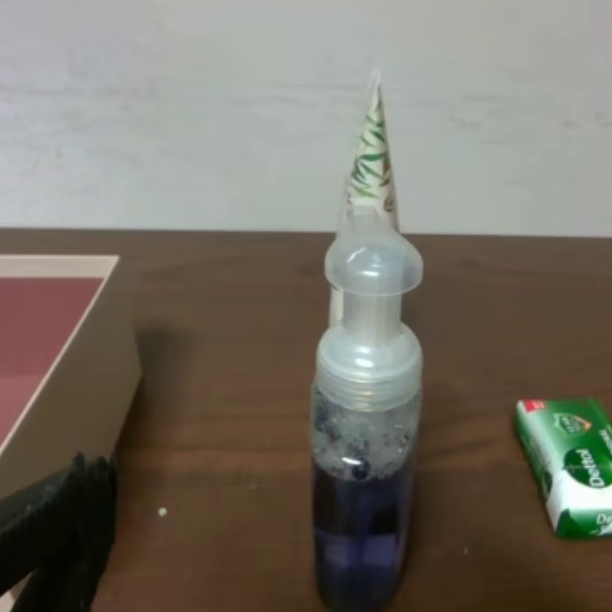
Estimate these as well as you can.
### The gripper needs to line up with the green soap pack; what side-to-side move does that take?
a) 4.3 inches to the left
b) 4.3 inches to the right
b

